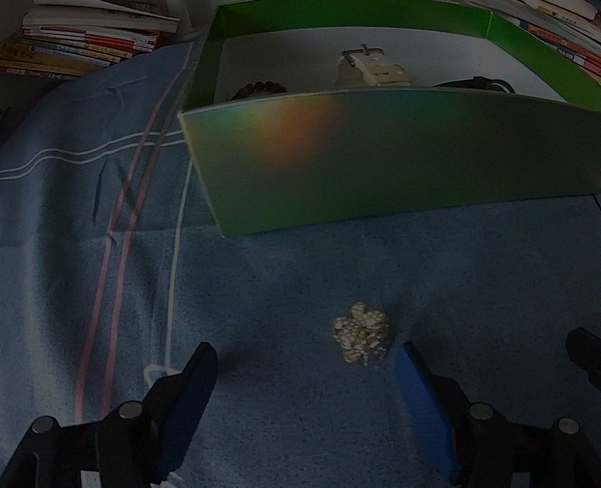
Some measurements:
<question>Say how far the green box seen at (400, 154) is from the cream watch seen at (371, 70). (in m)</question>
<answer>0.055</answer>
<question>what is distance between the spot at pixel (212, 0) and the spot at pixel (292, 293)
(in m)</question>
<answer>0.524</answer>
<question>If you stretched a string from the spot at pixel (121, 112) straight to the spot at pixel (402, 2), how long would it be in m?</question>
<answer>0.279</answer>
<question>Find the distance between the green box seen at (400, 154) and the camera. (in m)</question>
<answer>0.128</answer>
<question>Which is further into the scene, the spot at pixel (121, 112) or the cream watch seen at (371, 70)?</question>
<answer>spot at pixel (121, 112)</answer>
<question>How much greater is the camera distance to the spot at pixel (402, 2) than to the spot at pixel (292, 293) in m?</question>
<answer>0.085</answer>
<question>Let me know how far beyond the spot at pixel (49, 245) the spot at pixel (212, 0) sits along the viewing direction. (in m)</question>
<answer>0.248</answer>
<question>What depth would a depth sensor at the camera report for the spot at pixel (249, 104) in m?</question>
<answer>0.101</answer>
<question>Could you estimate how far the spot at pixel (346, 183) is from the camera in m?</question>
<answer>0.138</answer>
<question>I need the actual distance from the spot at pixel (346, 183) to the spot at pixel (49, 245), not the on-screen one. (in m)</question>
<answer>0.184</answer>
